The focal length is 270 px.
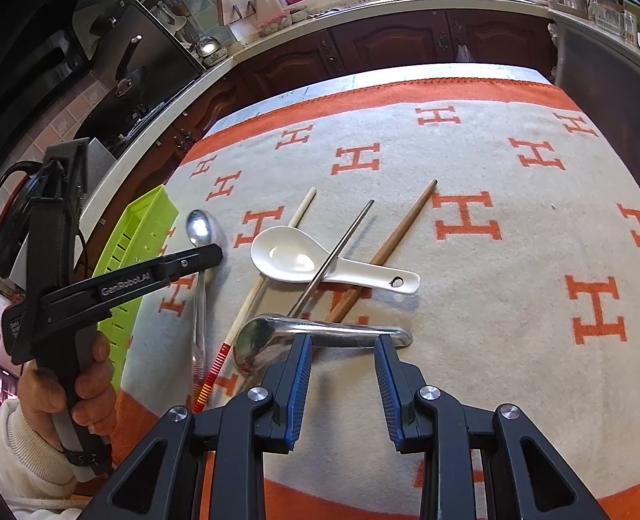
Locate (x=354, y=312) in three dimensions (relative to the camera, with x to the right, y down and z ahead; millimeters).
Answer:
(21, 32, 164)

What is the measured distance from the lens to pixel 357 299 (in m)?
0.167

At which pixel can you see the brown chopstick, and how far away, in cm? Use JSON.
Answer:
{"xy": [396, 235], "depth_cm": 17.6}

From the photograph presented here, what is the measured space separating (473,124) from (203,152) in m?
0.433

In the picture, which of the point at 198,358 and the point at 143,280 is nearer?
the point at 143,280

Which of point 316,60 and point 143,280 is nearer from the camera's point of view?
point 143,280

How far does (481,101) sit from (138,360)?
1.590ft

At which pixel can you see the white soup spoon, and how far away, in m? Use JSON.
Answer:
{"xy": [312, 261], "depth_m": 0.186}

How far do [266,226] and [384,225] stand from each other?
109 mm

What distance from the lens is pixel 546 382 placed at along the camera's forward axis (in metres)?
0.093

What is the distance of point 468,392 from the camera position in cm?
11.1

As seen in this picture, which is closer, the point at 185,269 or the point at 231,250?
the point at 185,269

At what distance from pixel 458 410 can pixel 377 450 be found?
0.077 m

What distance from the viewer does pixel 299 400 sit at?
8.3cm

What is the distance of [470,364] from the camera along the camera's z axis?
0.119m

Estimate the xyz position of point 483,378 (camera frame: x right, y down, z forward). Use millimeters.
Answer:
(85, 61, 112)

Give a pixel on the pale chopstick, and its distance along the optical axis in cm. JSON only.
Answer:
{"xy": [302, 208], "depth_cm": 23.1}

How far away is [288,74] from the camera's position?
2.580ft

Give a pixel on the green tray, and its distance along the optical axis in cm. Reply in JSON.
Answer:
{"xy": [133, 239], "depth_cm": 26.5}

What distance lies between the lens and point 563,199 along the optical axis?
14.0 centimetres

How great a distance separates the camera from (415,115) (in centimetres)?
25.7
